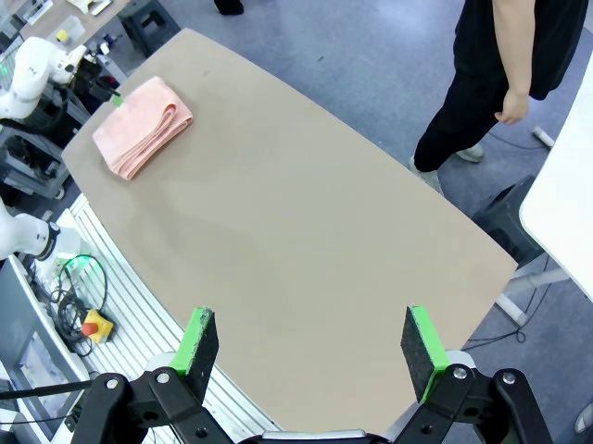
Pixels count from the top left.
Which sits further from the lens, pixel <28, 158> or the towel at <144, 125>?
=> pixel <28, 158>
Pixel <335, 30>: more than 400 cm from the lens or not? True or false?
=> False
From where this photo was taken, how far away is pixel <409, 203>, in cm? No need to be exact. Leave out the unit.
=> 70
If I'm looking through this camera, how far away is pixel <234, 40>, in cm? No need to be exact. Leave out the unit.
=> 206
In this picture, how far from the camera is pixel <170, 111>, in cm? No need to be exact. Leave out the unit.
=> 78
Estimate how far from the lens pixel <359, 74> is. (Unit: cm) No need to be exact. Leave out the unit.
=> 184
